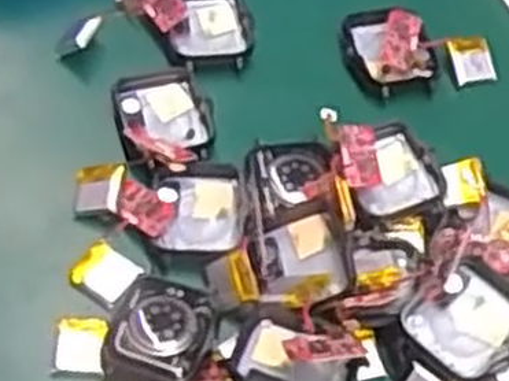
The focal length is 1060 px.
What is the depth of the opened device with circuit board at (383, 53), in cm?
48.1
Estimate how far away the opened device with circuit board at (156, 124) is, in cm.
44.8
